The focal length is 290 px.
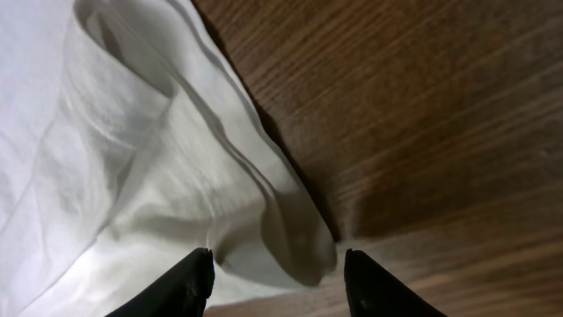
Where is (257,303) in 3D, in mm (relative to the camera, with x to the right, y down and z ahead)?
(-10, 69, 136)

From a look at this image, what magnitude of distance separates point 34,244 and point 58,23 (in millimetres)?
161

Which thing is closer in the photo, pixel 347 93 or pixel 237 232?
pixel 347 93

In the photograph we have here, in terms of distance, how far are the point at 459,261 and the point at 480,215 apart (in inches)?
0.72

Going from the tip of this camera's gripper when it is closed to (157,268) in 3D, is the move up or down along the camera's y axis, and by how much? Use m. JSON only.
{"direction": "down", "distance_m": 0.025}

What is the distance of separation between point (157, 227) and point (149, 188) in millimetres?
22

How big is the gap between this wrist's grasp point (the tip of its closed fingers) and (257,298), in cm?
5.1

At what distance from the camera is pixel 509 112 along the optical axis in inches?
2.87

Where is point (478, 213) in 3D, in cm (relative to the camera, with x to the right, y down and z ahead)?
(6.0, 1.7, 8.5)

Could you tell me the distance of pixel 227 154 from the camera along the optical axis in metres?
0.107

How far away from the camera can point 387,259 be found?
102mm

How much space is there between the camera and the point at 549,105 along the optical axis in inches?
2.74

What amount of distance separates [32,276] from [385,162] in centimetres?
27.0

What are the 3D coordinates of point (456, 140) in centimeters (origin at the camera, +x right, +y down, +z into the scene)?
(5.0, -0.5, 8.0)

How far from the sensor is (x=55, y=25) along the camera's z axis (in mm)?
115

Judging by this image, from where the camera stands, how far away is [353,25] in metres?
0.078

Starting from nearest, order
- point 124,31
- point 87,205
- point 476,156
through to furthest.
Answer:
point 476,156 → point 124,31 → point 87,205

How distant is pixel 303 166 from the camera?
0.100 metres

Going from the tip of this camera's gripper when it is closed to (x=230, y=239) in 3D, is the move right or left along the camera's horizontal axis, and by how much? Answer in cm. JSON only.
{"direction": "left", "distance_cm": 2.0}

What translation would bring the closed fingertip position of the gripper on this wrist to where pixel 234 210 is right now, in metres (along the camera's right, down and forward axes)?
(-0.018, -0.013, 0.021)

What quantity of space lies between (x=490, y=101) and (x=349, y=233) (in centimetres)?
5.9

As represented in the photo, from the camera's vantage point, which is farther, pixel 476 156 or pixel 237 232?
pixel 237 232

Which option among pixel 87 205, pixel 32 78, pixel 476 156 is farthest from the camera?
pixel 87 205

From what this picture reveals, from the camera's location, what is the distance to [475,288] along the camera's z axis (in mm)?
94

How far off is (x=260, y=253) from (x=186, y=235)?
1.58 inches

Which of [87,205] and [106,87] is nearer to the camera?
[106,87]

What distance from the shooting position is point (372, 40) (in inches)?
3.06
